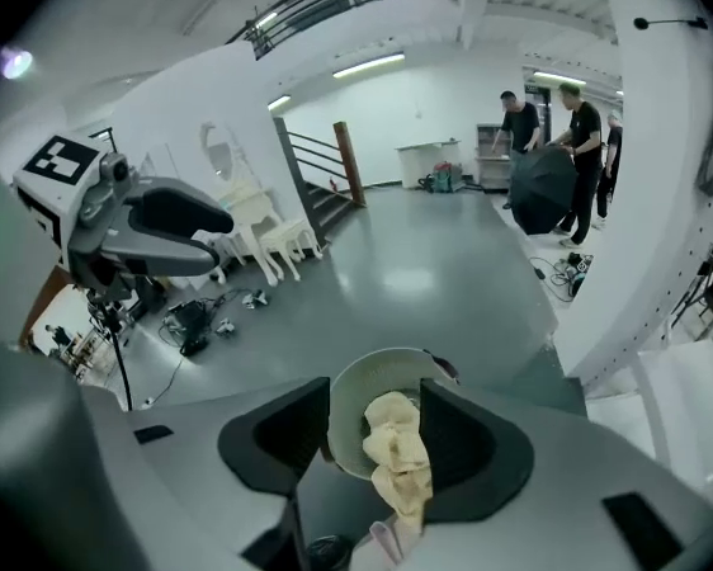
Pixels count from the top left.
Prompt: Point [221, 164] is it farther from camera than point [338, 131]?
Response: no

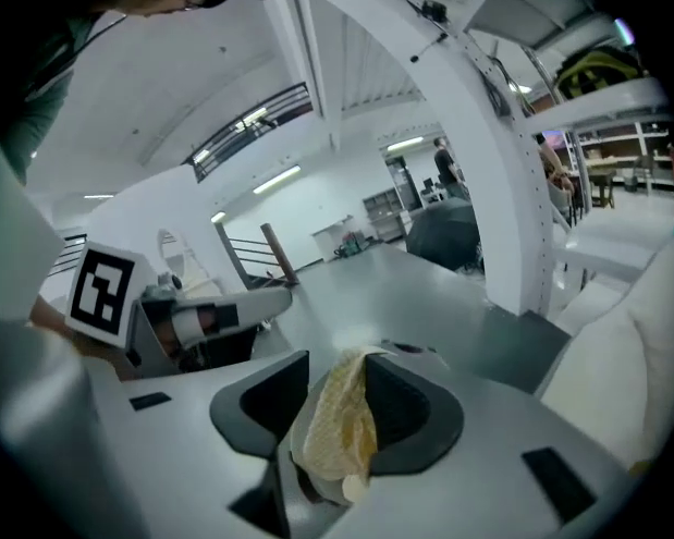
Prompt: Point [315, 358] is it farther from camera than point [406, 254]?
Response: no

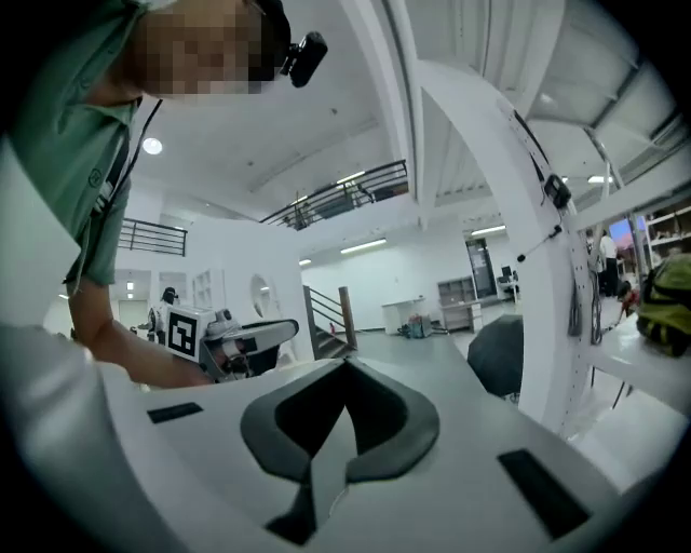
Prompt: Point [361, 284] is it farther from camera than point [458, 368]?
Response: yes

